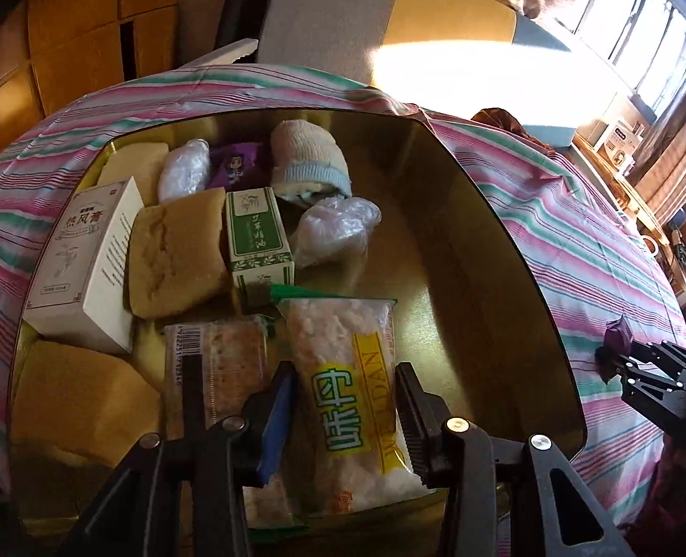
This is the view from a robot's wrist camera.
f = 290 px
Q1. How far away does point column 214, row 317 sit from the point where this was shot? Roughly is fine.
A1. 14cm or so.

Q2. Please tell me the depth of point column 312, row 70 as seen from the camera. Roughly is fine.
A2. 35cm.

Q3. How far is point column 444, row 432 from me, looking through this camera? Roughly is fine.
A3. It's 7cm away.

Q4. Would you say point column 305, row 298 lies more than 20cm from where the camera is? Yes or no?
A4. no

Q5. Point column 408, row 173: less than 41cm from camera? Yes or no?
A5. yes

